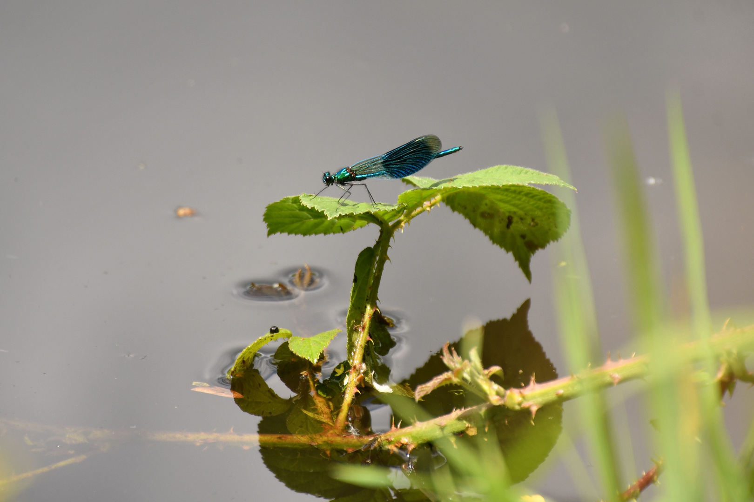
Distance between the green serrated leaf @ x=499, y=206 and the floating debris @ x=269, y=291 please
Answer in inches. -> 3
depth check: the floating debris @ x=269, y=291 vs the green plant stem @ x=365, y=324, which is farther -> floating debris
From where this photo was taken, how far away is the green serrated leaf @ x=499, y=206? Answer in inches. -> 10
